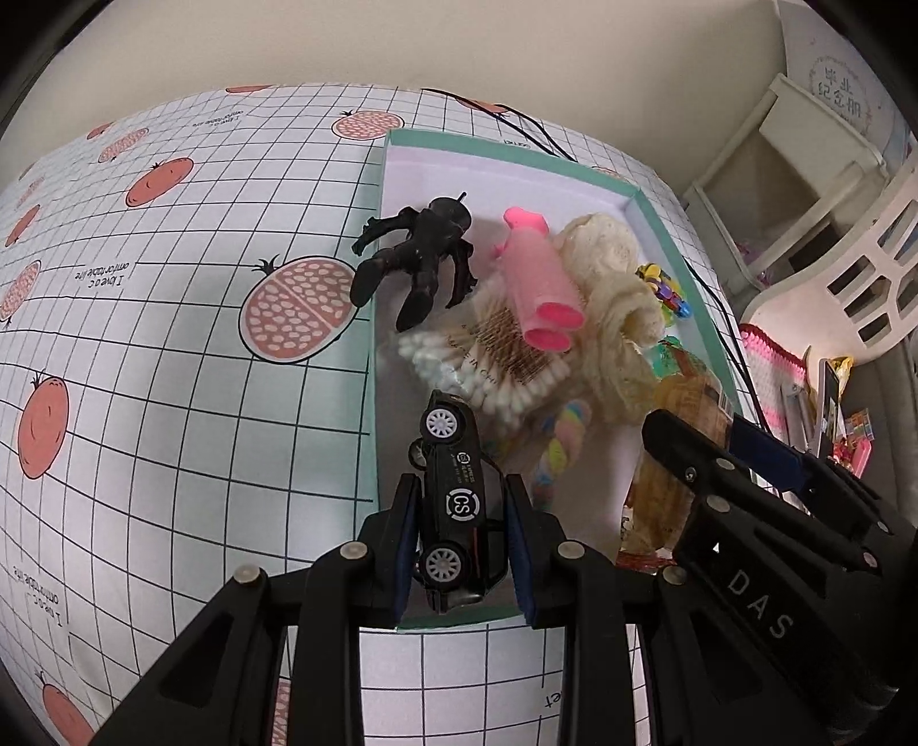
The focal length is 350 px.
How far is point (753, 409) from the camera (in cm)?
23.4
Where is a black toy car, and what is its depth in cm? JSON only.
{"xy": [463, 542], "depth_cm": 9.2}
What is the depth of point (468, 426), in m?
0.109
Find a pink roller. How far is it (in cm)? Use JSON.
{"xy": [543, 294], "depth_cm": 12.2}
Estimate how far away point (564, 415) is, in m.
0.124
